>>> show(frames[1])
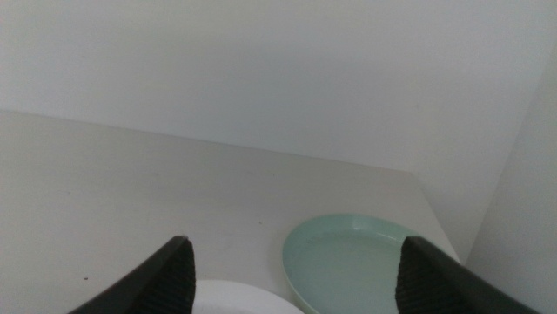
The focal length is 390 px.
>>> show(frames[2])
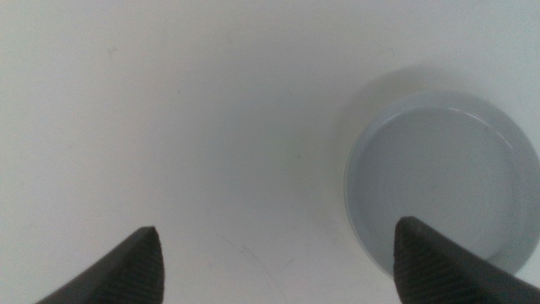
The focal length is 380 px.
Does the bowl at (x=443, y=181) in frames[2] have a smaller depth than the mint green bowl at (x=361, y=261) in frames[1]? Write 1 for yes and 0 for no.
1
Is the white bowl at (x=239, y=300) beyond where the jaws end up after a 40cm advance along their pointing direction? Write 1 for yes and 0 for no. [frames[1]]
0
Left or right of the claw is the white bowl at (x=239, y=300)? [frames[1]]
Left
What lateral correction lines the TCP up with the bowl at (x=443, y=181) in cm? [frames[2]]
15.9cm to the right
